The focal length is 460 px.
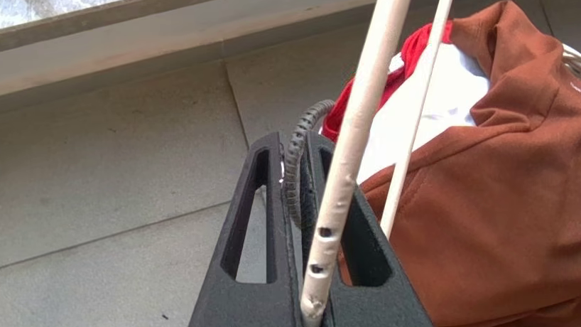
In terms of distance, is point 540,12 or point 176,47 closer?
point 176,47

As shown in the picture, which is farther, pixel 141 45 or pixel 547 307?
pixel 141 45

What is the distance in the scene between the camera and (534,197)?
13.15 inches

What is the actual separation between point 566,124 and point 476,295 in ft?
0.446

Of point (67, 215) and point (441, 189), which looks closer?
point (441, 189)

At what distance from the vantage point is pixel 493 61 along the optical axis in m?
0.389

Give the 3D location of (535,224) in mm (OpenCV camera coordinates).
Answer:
(168, 42, 336)

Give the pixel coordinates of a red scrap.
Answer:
(414,56)

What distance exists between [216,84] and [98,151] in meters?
0.224

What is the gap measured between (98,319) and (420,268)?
1.826 ft

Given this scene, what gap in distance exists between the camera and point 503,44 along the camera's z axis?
15.33 inches

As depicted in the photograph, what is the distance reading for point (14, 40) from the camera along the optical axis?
1.637 feet

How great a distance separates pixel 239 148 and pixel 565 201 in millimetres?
517

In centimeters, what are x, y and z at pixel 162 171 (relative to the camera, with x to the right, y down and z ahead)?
(-21.1, 1.3, 74.6)

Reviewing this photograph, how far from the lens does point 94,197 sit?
2.377 ft

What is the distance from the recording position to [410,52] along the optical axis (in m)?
0.444

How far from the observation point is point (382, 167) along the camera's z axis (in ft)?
1.255

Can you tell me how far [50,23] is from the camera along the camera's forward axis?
489mm
